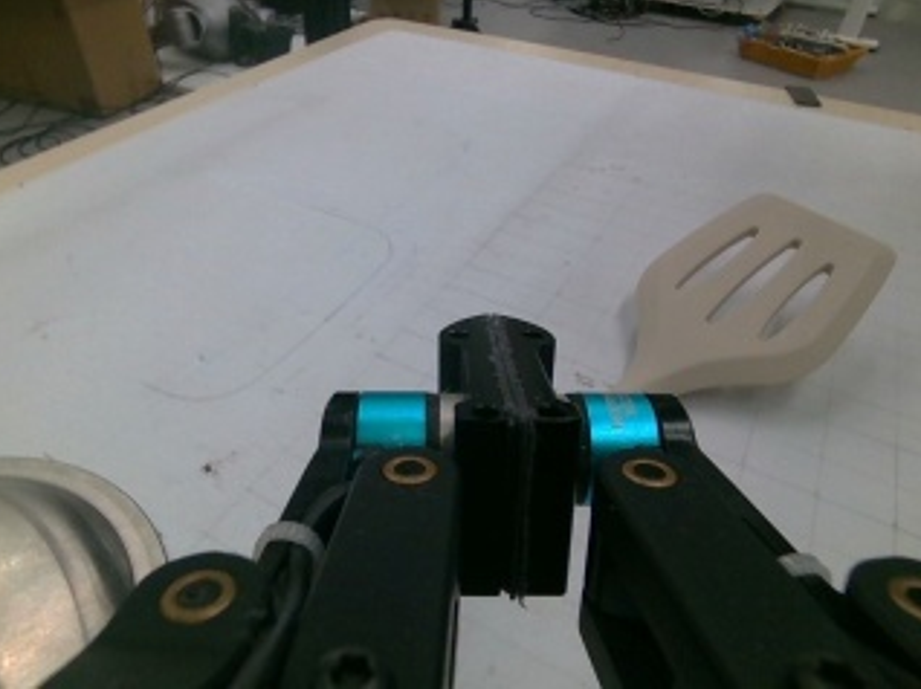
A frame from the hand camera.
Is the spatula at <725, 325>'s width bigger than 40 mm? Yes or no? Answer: yes
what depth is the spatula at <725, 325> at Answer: roughly 9.8 in
